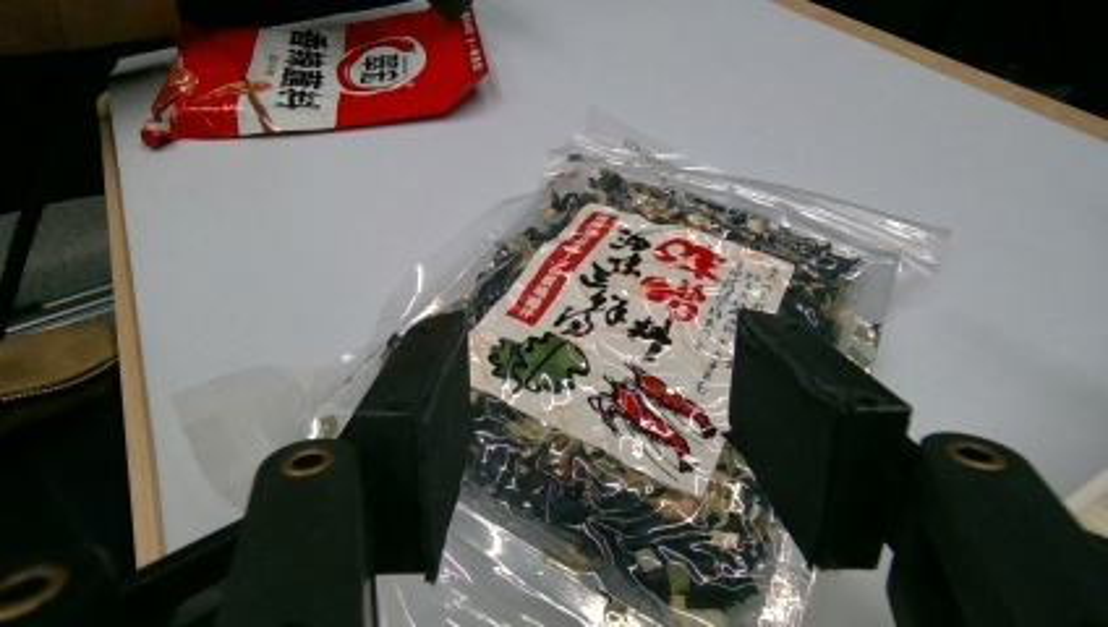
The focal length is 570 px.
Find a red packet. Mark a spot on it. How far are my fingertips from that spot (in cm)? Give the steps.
Where the fingertips would meet: pixel (598, 346), depth: about 11.2 cm
Red packet: pixel (286, 79), depth: about 38.2 cm
Ahead = object depth - fingertip depth = 38.2 - 11.2 = 27.0 cm
Right of the fingertips: about -18.9 cm
Down from the fingertips: about -16.5 cm
Straight-line distance = sqrt(ahead^2 + right^2 + down^2) = sqrt(27.0^2 + (-18.9)^2 + (-16.5)^2) = 36.9 cm
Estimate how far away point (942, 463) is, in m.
0.062
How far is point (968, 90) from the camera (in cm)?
37.6
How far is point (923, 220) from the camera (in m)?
0.287
